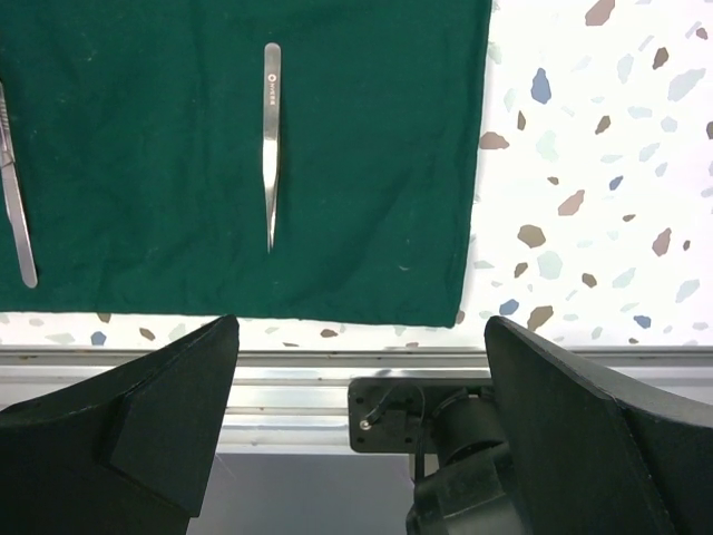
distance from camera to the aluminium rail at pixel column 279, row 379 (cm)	36.4
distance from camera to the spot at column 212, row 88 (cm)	28.3
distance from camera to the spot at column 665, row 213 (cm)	30.6
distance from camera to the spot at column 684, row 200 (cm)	30.2
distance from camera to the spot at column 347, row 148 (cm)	29.4
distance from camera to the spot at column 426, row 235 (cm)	31.4
